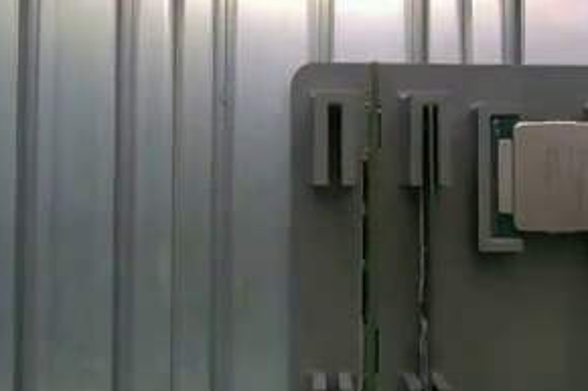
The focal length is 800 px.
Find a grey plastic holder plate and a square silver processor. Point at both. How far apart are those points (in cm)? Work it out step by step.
Grey plastic holder plate: at (556, 329), depth ≈ 32.1 cm
Square silver processor: at (560, 157), depth ≈ 31.1 cm
Difference in the image plane ≈ 7.0 cm
Depth difference = 32.1 − 31.1 = 1.0 cm
Straight-line distance = √(difference in the image plane² + depth difference²) = √(7.0² + 1.0²) = 7.1 cm
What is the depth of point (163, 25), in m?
0.329
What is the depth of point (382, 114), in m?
0.320
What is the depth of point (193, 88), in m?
0.328
